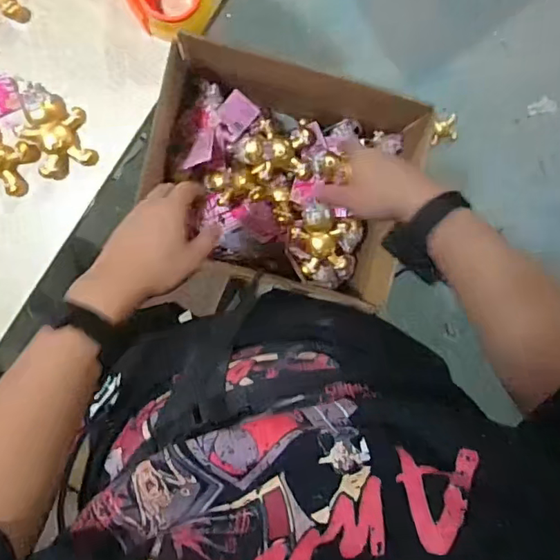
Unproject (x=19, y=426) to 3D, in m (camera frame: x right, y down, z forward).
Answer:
(-0.184, 0.104, 0.379)

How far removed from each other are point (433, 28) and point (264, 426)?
1.520m

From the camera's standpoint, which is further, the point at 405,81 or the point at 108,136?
the point at 405,81

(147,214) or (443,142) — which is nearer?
(147,214)

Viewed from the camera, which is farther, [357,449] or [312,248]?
[312,248]

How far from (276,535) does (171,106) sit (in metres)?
0.563

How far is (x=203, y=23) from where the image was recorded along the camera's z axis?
2.339 feet

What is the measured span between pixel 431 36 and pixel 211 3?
3.386 ft

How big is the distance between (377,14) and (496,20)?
327mm

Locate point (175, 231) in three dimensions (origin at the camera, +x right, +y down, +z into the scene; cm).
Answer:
(-9.4, -4.3, 48.1)

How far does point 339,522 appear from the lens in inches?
10.31

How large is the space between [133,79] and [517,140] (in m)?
1.156

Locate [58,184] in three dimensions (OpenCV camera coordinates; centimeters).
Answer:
(-30.2, -13.0, 72.9)

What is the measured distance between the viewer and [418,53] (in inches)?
61.53

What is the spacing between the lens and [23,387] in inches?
15.39

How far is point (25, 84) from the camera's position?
697 millimetres

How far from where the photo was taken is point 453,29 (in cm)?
150.2

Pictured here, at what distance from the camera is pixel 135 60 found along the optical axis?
732 millimetres

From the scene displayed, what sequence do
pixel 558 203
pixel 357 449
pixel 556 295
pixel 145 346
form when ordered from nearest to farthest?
pixel 357 449
pixel 556 295
pixel 145 346
pixel 558 203

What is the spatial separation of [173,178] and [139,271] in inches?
14.43

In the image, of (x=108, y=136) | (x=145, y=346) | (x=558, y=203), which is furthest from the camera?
(x=558, y=203)

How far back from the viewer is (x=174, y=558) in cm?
27.6

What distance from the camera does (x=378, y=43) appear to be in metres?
1.576
